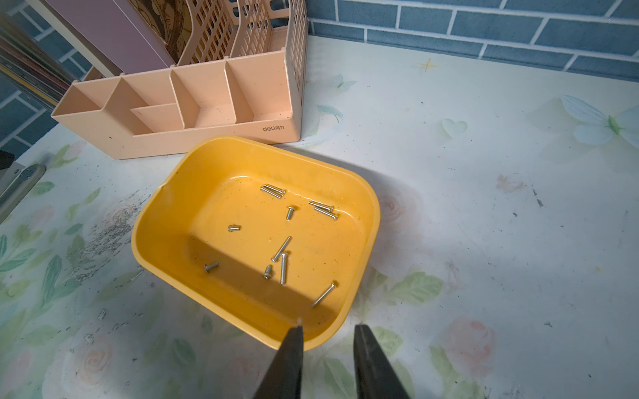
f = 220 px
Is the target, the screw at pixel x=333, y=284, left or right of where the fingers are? Easy: right.
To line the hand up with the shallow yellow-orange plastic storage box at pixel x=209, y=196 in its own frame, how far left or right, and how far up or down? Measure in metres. Move 0.164 m left and 0.043 m down.
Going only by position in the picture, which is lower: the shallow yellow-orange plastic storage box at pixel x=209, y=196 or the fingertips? The fingertips are lower in the picture.
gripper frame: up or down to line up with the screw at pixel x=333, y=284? Move down.
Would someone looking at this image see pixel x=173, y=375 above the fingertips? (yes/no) No.
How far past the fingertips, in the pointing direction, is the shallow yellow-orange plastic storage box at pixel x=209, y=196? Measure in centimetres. Around 23.1 cm to go.
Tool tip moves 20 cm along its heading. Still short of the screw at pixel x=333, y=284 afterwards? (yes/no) No
